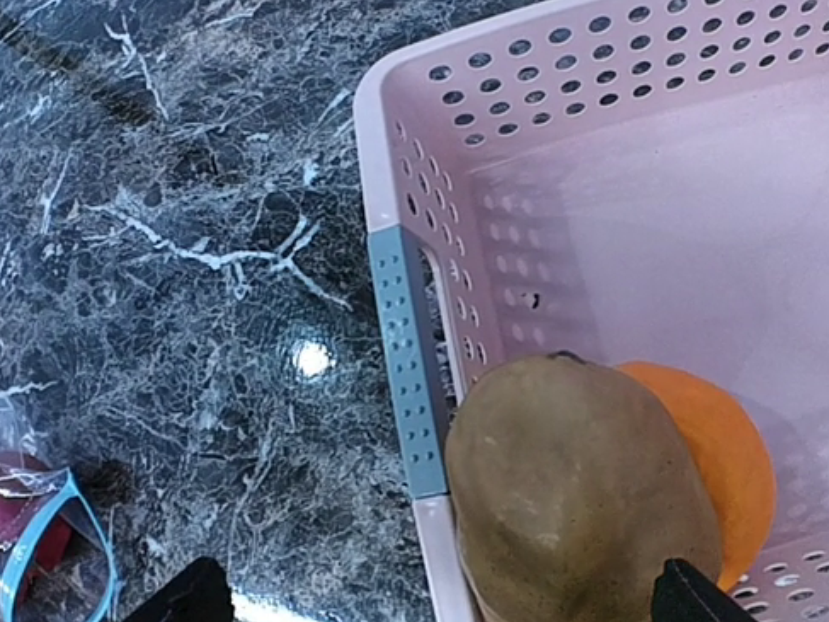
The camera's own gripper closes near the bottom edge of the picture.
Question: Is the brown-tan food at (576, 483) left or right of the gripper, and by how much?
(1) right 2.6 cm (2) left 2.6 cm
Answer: 1

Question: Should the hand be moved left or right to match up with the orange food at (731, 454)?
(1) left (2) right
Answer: 2

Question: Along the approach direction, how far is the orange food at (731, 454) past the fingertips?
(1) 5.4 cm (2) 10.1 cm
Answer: 1

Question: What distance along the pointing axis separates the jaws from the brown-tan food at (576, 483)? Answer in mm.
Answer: 21 mm

